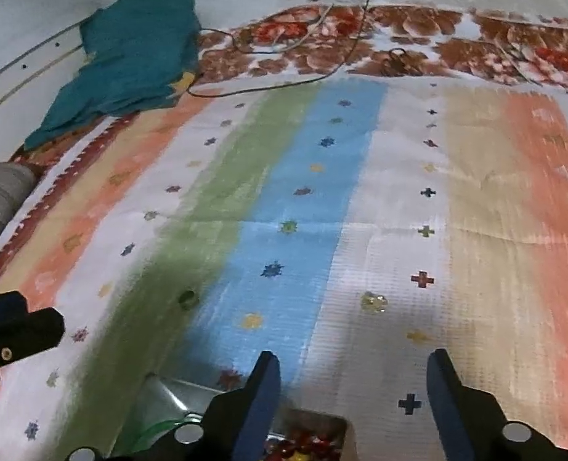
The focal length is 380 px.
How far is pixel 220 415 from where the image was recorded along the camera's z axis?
8.6cm

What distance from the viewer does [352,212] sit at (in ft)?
1.295

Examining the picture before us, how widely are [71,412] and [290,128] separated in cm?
46.8

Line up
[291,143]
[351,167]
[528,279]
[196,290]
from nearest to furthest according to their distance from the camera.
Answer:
[528,279] → [196,290] → [351,167] → [291,143]

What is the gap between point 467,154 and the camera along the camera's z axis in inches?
17.14

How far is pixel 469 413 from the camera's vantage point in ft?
0.240

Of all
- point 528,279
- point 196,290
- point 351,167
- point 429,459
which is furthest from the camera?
point 351,167

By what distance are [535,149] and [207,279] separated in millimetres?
443

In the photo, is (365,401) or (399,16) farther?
(399,16)

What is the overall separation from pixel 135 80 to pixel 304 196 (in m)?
0.631

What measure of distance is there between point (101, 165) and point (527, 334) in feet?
2.253

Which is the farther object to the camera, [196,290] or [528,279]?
[196,290]

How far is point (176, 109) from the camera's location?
2.402 ft

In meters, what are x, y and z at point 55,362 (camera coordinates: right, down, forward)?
(-0.246, 0.125, 0.326)

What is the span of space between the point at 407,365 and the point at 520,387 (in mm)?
89

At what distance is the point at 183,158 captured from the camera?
56.7 cm

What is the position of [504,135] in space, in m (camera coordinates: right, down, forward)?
(0.301, -0.144, 0.458)

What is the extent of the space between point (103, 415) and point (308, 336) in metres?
0.196

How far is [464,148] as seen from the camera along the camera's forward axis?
44.8 centimetres

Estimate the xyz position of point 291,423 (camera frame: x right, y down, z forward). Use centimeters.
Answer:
(0.1, 11.9, 21.5)

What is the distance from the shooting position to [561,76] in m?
0.571

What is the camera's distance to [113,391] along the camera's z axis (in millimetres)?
290

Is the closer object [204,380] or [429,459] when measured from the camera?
[429,459]
